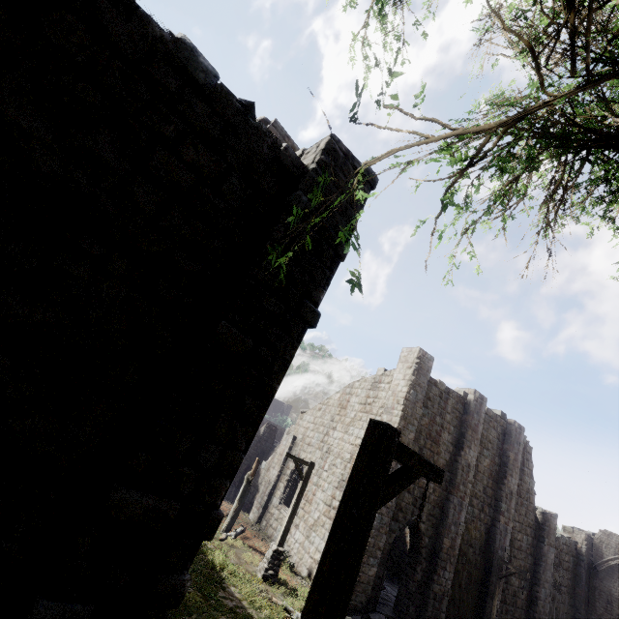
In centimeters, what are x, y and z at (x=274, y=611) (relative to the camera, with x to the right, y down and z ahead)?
(-120, 1025, 1049)

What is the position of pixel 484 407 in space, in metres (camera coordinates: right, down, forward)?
(10.55, 5.93, 18.70)

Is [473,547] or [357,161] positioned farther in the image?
[473,547]

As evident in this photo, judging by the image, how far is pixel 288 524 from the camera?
1357cm

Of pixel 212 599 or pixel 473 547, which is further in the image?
pixel 473 547

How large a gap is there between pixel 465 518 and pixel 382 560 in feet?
19.7

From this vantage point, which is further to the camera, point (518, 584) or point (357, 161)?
point (518, 584)

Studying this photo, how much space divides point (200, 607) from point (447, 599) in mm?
12935

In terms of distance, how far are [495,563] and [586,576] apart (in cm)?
1320

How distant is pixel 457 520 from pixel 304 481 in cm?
890

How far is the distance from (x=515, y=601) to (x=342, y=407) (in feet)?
47.6

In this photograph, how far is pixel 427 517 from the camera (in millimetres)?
15859

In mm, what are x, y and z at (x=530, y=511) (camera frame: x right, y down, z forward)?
(14270, 13021, 19984)

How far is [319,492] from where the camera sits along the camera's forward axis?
1770cm

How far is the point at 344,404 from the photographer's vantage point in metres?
20.3

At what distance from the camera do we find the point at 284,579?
13.2 metres

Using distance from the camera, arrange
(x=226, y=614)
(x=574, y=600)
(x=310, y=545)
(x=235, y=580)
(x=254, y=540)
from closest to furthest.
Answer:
(x=226, y=614)
(x=235, y=580)
(x=310, y=545)
(x=254, y=540)
(x=574, y=600)

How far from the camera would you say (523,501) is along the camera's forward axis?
1980 cm

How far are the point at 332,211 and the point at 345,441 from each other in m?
16.3

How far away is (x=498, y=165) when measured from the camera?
1.92m

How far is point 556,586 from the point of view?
65.6 feet

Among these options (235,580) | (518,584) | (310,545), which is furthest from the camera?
(518,584)

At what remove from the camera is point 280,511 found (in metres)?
19.6
